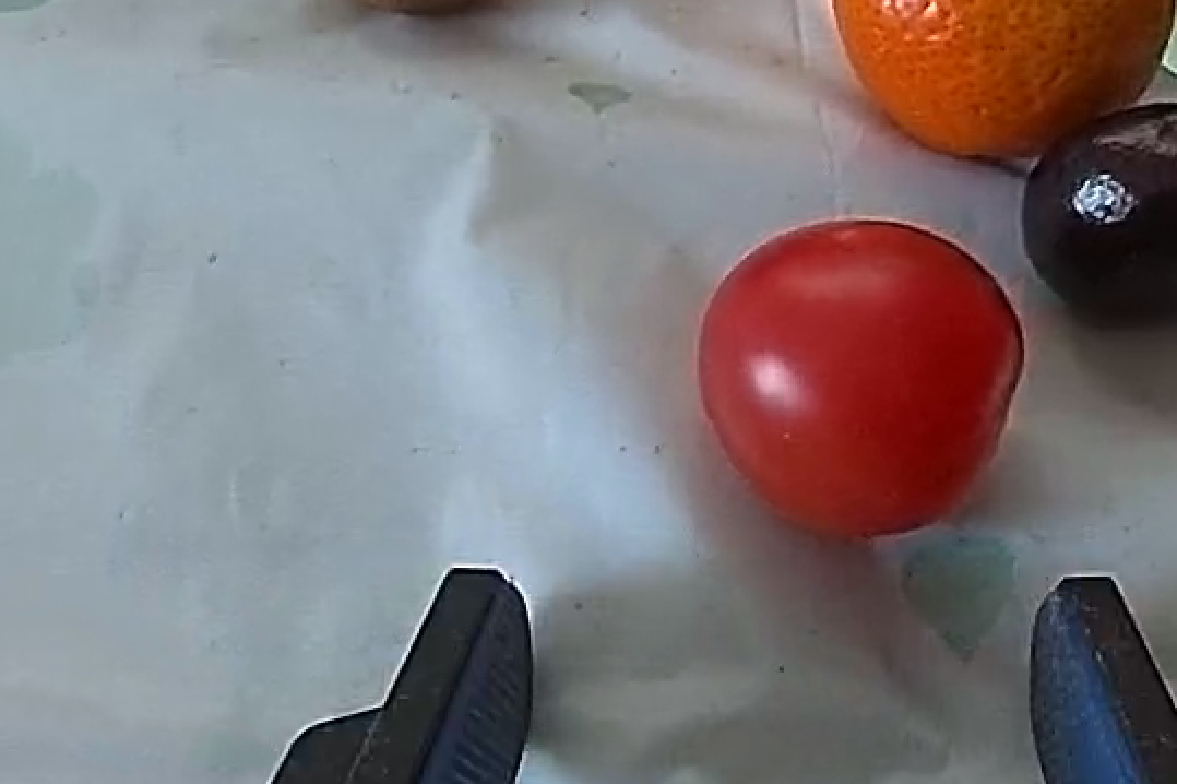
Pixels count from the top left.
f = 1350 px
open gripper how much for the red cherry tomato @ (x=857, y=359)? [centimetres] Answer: roughly 3.0 cm
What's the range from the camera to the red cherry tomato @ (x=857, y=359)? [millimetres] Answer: roughly 121 mm
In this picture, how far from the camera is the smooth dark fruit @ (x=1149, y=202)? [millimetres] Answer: roughly 142 mm
